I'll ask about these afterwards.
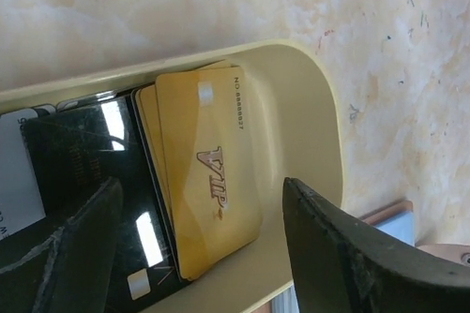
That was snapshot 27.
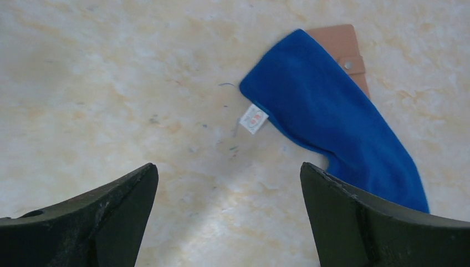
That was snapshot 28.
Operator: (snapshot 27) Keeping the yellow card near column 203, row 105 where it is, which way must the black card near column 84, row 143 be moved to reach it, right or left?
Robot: right
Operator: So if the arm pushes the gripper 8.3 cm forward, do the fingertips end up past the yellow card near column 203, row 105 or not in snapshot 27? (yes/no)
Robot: yes
